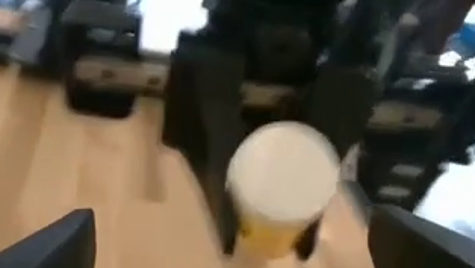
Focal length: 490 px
What width must the gripper clear to close on the white cap?
(A) 2.6cm (B) 5.5cm
Answer: (A) 2.6cm
From the camera, how far is the white cap?
(A) 26.4cm (B) 5.6cm (C) 2.6cm (D) 12.1cm
Answer: (D) 12.1cm
